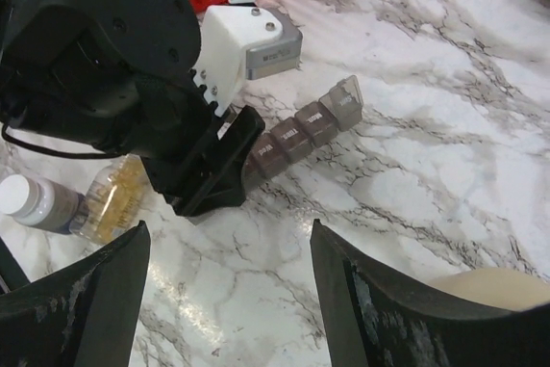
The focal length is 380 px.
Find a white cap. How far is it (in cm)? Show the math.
Pixel: (18, 193)
Edges: (8, 214), (26, 177)
Size in the image = √((26 - 8)² + (214 - 177)²) = 41 px
Real size ≈ 3.7 cm
Depth = focal length × real size / size in the image = 380 × 3.7 / 41 = 34.3 cm
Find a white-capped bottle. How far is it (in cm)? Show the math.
Pixel: (37, 202)
Edges: (28, 225), (44, 179)
Size in the image = √((44 - 28)² + (225 - 179)²) = 49 px
Real size ≈ 4.7 cm
Depth = focal length × real size / size in the image = 380 × 4.7 / 49 = 36.4 cm
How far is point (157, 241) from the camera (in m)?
0.396
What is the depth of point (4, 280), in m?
0.432
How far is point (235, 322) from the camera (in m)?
0.353
